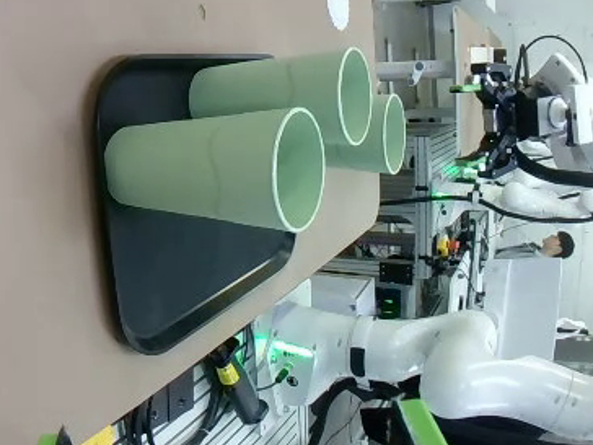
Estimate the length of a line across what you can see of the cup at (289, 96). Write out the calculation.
True size ≈ 17.1 cm
Edge pixels: (189, 96), (372, 96)
Size in the image = 372 - 189 = 183 px
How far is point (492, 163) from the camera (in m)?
0.750
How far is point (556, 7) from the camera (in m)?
4.403
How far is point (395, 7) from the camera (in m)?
4.175
